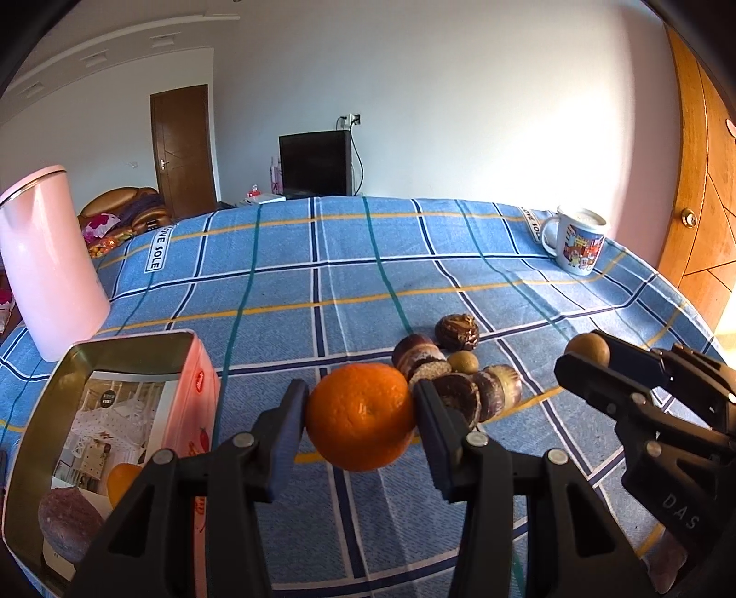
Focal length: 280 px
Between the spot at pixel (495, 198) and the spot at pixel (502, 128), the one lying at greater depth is the spot at pixel (495, 198).
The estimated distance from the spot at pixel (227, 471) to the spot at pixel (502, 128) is 1363 millimeters.
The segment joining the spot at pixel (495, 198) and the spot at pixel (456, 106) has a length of 487 millimeters.
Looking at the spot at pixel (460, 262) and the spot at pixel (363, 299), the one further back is the spot at pixel (460, 262).
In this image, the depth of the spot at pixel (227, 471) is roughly 61 millimeters.
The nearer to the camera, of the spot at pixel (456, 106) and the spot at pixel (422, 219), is the spot at pixel (422, 219).
